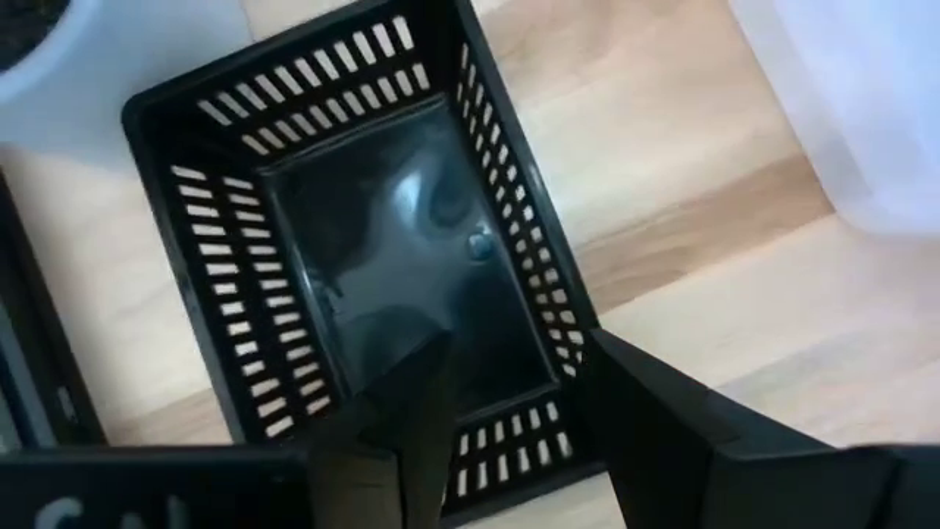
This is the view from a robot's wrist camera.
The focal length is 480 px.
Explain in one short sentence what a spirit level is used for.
A spirit level is used to check whether a surface is perfectly horizontal or vertical.
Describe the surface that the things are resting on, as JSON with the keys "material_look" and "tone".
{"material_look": "wood grain", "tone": "light"}
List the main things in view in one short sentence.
There is a basket with slotted sides, a translucent container at the upper right, part of a white rounded container at the upper left, a dark object at the left edge, and gripper fingers at the bottom.
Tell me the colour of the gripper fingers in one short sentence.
The gripper fingers are black.
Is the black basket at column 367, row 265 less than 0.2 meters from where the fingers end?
Yes.
